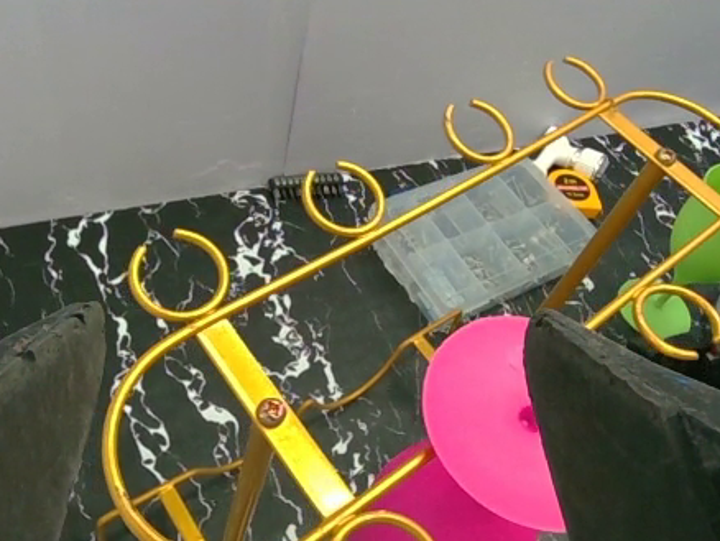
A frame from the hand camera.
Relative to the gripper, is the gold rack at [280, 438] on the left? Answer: Yes.
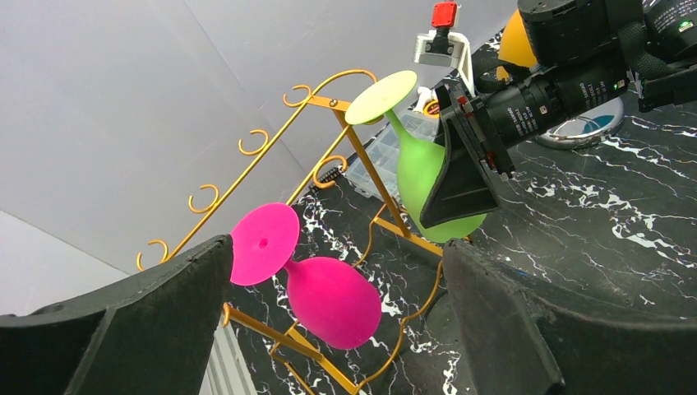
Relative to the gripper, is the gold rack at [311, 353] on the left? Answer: Yes.
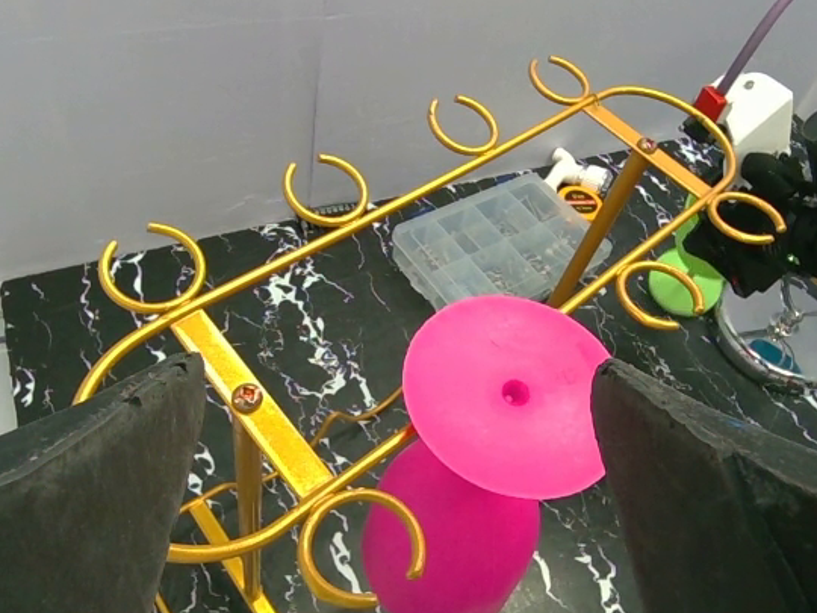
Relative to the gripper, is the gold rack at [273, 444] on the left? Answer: Yes.
